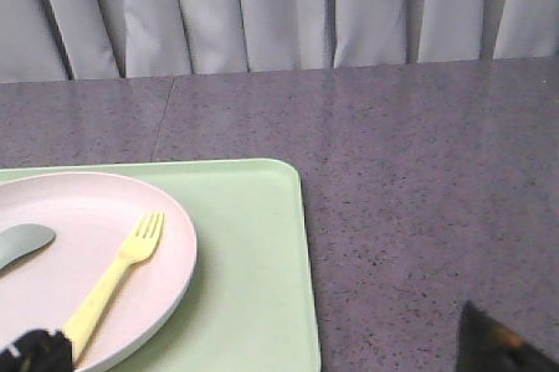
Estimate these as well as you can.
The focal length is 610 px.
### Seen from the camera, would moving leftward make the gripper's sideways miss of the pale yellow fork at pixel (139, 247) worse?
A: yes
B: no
B: no

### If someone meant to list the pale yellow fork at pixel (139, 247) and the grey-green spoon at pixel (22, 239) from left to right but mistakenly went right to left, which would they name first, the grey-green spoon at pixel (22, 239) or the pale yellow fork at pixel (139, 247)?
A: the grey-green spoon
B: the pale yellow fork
B: the pale yellow fork

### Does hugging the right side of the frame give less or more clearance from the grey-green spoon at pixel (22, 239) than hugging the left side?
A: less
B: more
B: more

